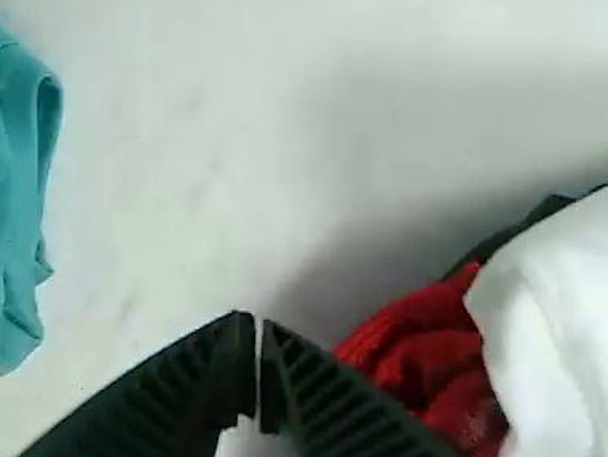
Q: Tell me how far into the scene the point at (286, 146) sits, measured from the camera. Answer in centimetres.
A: Roughly 26.5 cm.
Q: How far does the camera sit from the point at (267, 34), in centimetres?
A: Roughly 25.9 cm from the viewpoint.
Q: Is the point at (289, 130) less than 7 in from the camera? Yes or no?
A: no
